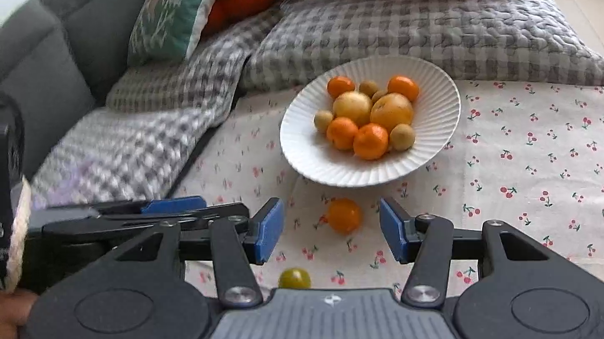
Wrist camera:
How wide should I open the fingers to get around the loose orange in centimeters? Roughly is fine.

4 cm

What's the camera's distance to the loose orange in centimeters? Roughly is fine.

29 cm

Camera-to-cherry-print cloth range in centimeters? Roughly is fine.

28 cm

